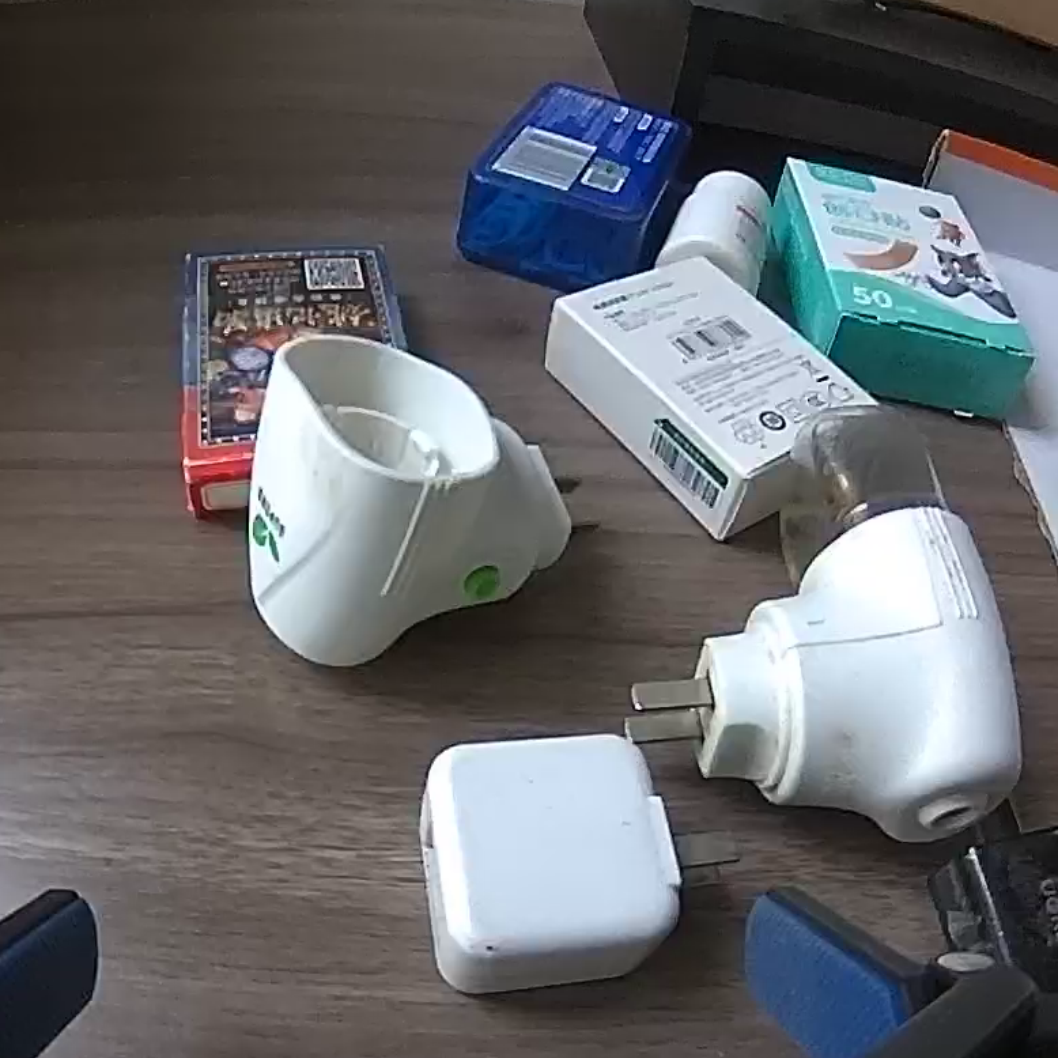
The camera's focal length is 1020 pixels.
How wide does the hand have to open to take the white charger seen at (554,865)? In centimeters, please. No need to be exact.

Just about 4 cm.

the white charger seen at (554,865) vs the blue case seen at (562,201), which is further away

The blue case is deeper.

